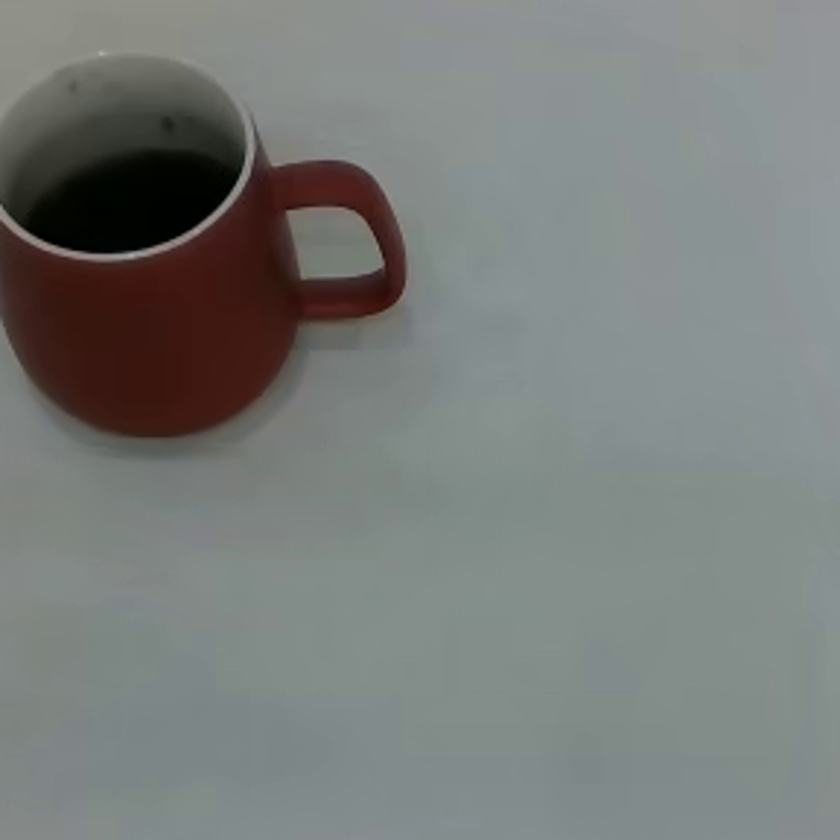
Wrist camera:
[request] More than 0.2 metres wide: is that true of the red cup at [147, 258]?
[reply] no
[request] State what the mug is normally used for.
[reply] It is normally used for holding and drinking beverages such as coffee or tea.
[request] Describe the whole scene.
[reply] A red mug with a pale interior and dark contents sits on a plain, light grey surface. It is near the upper left of the view with its handle pointing to the right. The rest of the surface is empty.
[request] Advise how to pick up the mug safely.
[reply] Grip it firmly by the handle and keep it upright so that nothing inside spills.
